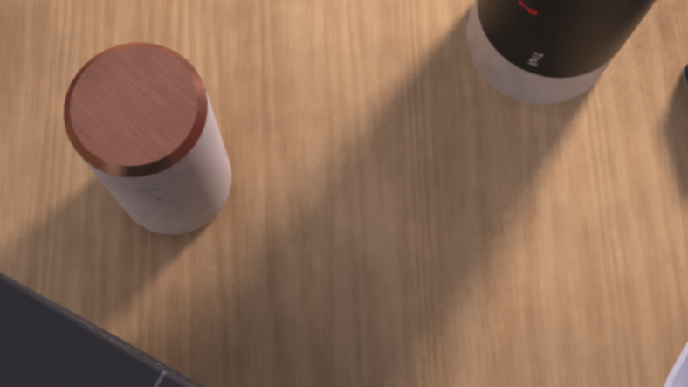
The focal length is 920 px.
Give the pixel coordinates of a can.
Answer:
[150, 136]

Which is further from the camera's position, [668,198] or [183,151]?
[668,198]

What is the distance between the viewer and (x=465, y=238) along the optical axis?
1.727ft

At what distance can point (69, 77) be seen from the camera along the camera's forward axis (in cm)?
54.8

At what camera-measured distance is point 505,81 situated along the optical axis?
53.7 cm

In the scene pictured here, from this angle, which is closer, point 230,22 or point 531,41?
point 531,41

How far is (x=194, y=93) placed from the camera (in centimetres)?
41.7

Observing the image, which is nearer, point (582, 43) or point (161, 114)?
point (161, 114)

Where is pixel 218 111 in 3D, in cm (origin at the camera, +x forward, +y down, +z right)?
(54.4, -4.9, -7.5)

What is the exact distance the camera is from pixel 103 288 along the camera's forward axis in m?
0.514

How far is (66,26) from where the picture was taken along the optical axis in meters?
0.557

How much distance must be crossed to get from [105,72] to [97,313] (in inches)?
6.12

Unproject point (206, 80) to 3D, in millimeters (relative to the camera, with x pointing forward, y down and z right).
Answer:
(549, -68, -83)

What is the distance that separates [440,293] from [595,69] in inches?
5.98

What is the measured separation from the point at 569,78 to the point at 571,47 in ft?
0.137

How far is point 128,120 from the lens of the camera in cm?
41.2

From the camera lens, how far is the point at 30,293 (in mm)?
232

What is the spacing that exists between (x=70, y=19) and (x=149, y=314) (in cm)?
19.0
